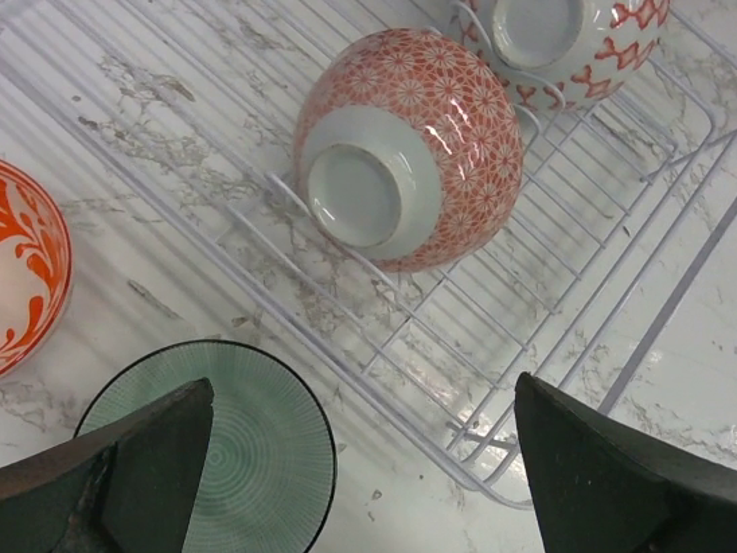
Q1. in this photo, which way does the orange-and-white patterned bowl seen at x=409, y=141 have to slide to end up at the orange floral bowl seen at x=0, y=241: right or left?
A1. left

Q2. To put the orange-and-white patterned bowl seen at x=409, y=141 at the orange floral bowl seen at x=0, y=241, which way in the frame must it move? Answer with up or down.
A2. down

